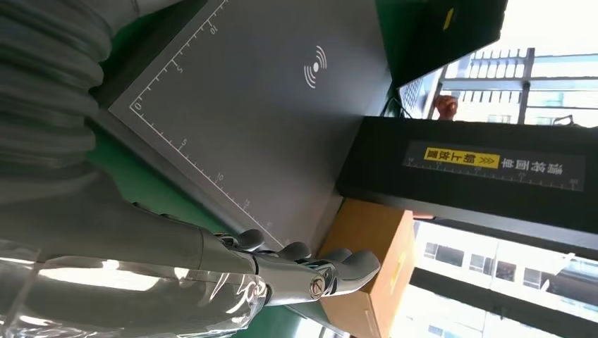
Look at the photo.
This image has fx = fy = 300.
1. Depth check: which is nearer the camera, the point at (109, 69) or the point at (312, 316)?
The point at (109, 69)
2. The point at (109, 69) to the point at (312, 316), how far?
47.7cm
